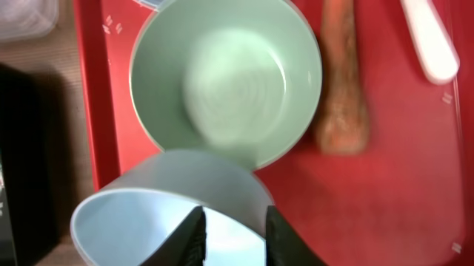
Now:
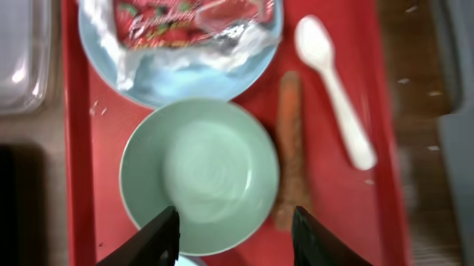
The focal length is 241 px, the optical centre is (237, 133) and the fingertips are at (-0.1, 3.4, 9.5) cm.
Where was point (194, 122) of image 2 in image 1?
[216, 30]
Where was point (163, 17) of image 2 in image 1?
out of view
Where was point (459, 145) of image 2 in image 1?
out of view
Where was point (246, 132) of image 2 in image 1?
[282, 35]
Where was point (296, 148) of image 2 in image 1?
[349, 49]
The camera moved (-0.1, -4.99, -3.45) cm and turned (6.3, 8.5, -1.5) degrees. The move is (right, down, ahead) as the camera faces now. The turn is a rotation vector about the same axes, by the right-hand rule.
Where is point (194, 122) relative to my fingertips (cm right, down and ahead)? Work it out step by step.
Same point in image 1: (216, 30)
Lens distortion: small
Corrected for the turn = (216, 30) rotated by (-6.3, -8.5, 1.5) degrees = (183, 57)
Parallax in y = 57 − 122 = -65 px
Pixels from centre = 57 − 133 = -76 px
Depth = (focal length × move down − pixels from centre × move ahead) ÷ parallax = (241 × (-4.99) − (-76) × (-3.45)) ÷ (-65) = (-1202.59 − 262.2) ÷ (-65) = -1464.79 ÷ (-65) = 22.5 cm
Right of the camera = (x − centre x) × depth ÷ focal length = (194 − 237) × 22.5 ÷ 241 = -4.0 cm
Down from the camera = (y − centre y) × depth ÷ focal length = (122 − 133) × 22.5 ÷ 241 = -1.0 cm
Offset = (right, down, depth) − fingertips = (-4.0, -1.0, 22.5) − (-0.1, 3.4, 9.5) = (-3.9, -4.4, 13.0) cm
Would the fingertips close on that exact spot? no
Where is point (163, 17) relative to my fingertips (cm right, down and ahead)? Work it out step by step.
Same point in image 1: out of view, so can't triangulate
Depth ≈ 19.6 cm
Right of the camera ≈ -6.1 cm
Down from the camera ≈ -9.6 cm
Offset = (right, down, depth) − fingertips = (-6.1, -9.6, 19.6) − (-0.1, 3.4, 9.5) = (-6.0, -13.0, 10.1) cm
Would the fingertips close on that exact spot? no
